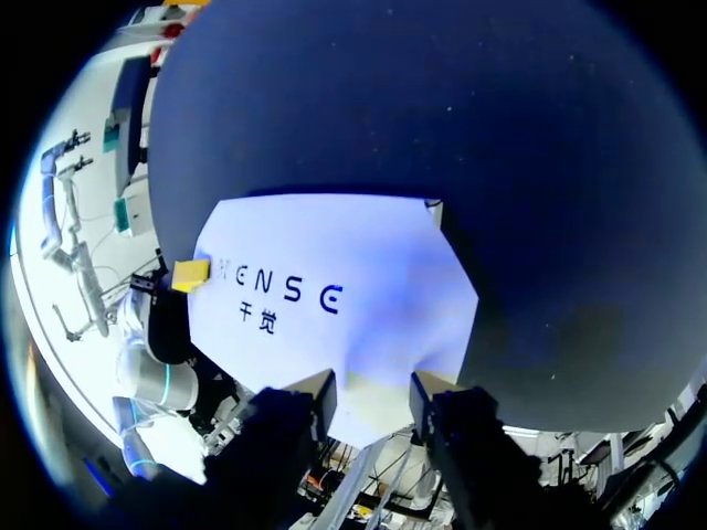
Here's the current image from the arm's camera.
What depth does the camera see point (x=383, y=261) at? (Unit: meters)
0.129 m

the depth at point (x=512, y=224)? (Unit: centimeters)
12.7 cm

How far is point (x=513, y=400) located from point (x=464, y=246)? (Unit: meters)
0.169 m

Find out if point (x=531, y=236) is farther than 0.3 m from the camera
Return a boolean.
False

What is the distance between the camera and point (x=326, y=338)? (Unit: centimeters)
12.2 cm

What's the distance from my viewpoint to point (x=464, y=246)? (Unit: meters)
0.148 m

